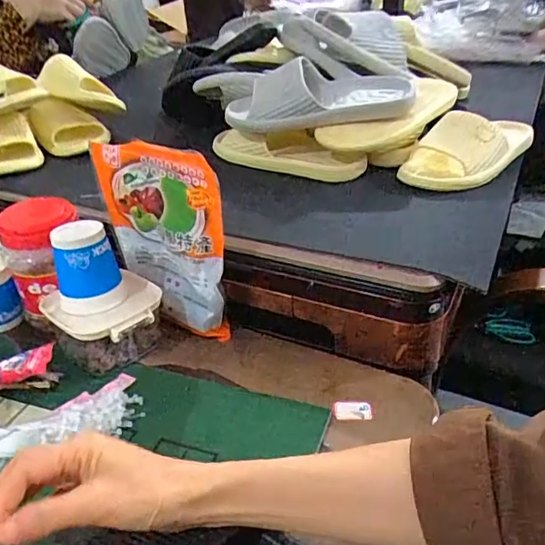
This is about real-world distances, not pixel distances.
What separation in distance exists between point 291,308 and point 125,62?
3.011 ft

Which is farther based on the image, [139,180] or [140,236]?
[140,236]

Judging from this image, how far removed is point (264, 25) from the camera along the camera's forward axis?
2.845 feet

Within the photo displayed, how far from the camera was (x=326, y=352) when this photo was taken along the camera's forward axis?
60.9 centimetres

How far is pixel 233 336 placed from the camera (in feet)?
2.021

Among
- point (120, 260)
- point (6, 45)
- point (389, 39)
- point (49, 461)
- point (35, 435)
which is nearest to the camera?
point (49, 461)

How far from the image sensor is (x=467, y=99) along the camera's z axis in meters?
1.003

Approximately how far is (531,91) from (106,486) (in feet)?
3.861

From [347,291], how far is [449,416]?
234 millimetres

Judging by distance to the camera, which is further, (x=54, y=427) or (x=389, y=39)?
(x=389, y=39)

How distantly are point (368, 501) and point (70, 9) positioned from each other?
125.9cm

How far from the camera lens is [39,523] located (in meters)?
0.316

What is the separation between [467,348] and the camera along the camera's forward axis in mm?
896

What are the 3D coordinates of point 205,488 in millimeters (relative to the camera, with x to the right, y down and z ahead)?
(-43, 140, 338)

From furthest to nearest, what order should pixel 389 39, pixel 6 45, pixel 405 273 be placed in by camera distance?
pixel 6 45, pixel 389 39, pixel 405 273

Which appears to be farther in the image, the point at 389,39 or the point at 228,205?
the point at 389,39

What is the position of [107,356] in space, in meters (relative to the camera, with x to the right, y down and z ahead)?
(-0.179, 0.092, 0.574)

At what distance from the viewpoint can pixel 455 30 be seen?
4.447 ft

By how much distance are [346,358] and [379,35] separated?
521 millimetres

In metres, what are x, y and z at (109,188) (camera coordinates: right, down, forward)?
(-0.183, -0.094, 0.596)

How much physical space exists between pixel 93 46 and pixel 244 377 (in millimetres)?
994

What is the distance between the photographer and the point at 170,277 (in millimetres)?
631

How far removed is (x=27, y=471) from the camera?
32.3 centimetres
